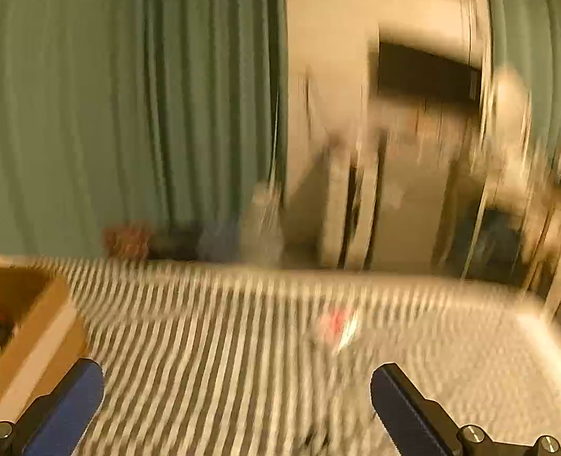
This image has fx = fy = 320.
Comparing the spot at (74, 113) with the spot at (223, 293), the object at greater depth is the spot at (74, 113).
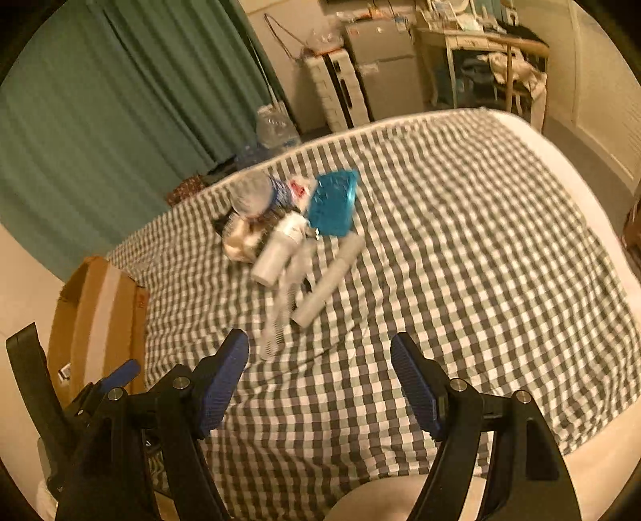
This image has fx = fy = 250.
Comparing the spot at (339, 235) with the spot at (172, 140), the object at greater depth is the spot at (172, 140).
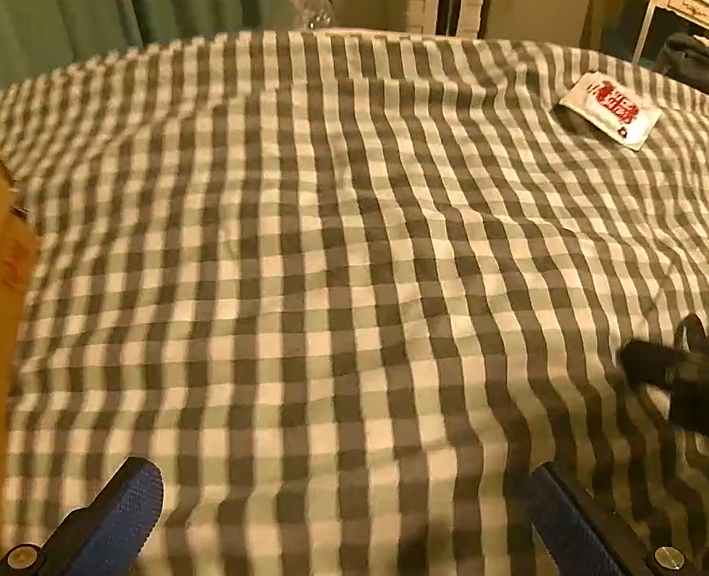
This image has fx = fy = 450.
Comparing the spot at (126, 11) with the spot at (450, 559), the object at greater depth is the spot at (126, 11).
